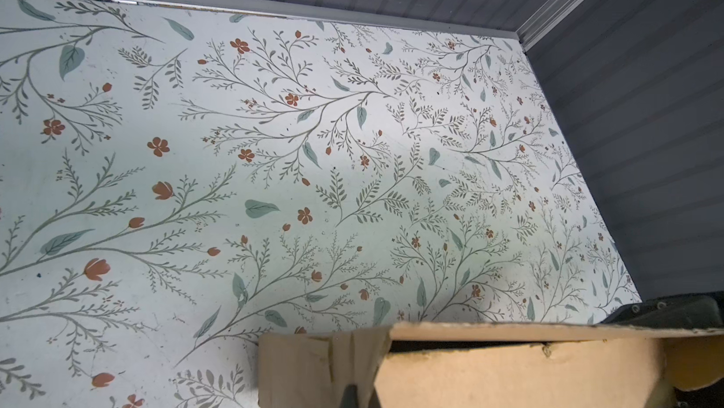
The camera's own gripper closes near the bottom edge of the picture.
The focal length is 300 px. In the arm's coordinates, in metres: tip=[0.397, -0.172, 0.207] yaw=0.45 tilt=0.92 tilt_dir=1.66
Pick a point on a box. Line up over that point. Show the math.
Box: pixel (507, 403)
Going straight down, the gripper lands at: (318, 392)
Offset right in the picture ≈ 0.087 m
Offset up in the picture ≈ -0.006 m
Picture right, in the arm's axes = (cos(yaw), sin(yaw)) = (cos(0.45), sin(0.45)) = (0.900, 0.435)
Picture up, in the arm's axes = (-sin(yaw), cos(yaw)) = (-0.435, 0.900)
Move = offset right × picture right + offset up × picture up = 0.087 × (0.900, 0.435) + (-0.006) × (-0.435, 0.900) = (0.081, 0.032) m
New position = tip + move = (0.397, -0.172) + (0.081, 0.032) = (0.478, -0.140) m
Distance to move = √(0.081² + 0.032²) = 0.087 m
Already lined up (within 0.02 m)? 0.087 ≥ 0.02, so no
